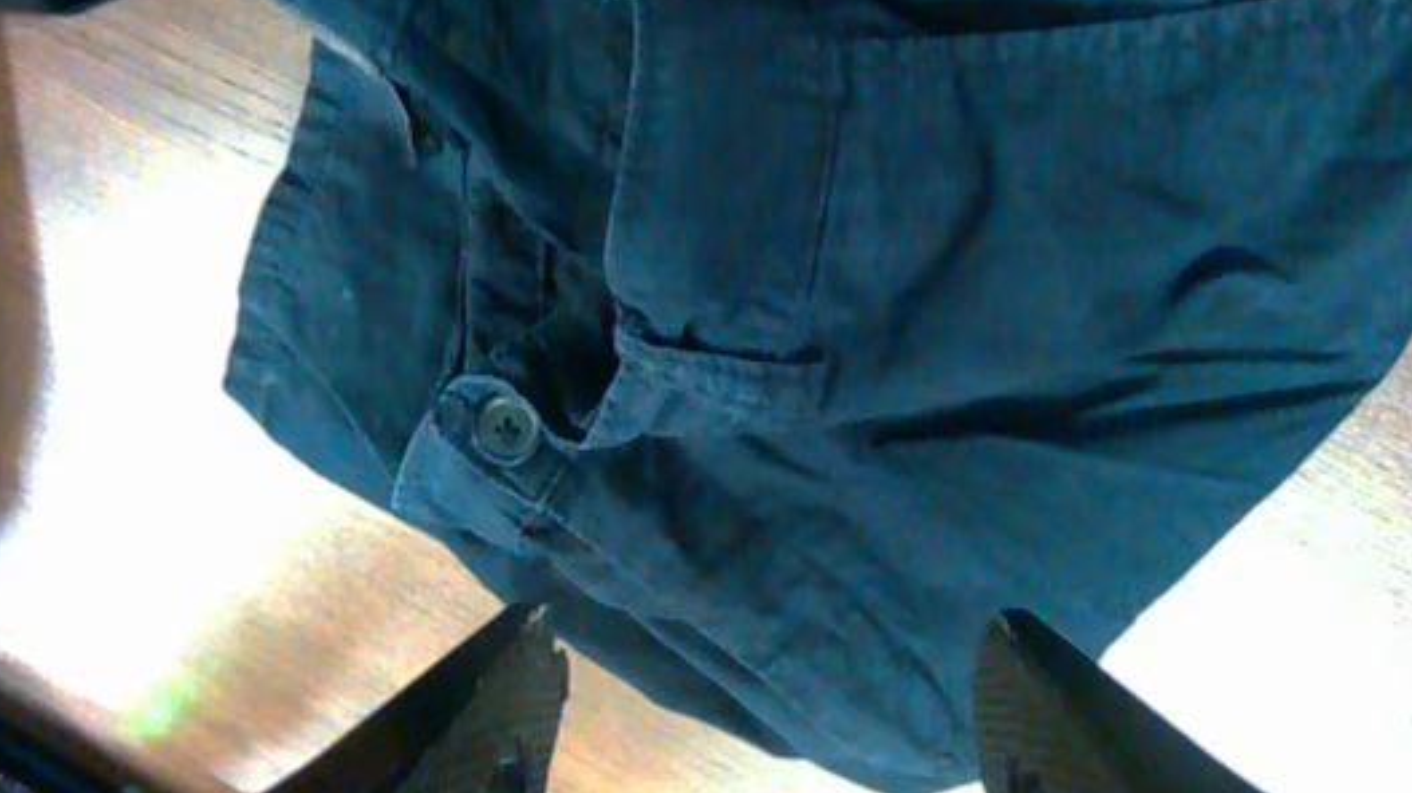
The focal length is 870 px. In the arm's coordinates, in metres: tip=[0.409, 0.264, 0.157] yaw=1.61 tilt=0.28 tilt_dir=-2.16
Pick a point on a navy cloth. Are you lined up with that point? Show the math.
Navy cloth: at (874, 202)
Spot straight below the gripper: (863, 396)
Error right in the image ≈ 0.000 m
Error up in the image ≈ 0.038 m
Image right, in the arm's axes = (cos(yaw), sin(yaw)) = (cos(1.61), sin(1.61)) = (-0.039, 0.999)
Image up, in the arm's axes = (-sin(yaw), cos(yaw)) = (-0.999, -0.039)
Move = error right × image right + error up × image up = 0.000 × (-0.039, 0.999) + 0.038 × (-0.999, -0.039) = (-0.038, -0.001) m
Goal = tip + move = (0.409, 0.264) + (-0.038, -0.001) = (0.371, 0.263) m
Distance to move = √((-0.038)² + (-0.001)²) = 0.038 m
Lined up (within 0.02 m)? 0.038 ≥ 0.02, so no
